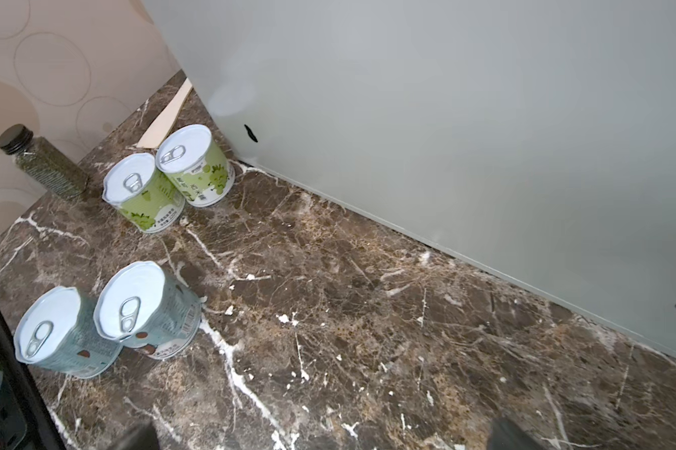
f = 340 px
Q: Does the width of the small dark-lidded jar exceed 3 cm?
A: yes
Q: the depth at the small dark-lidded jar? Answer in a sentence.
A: The camera sees the small dark-lidded jar at a depth of 47.6 cm.
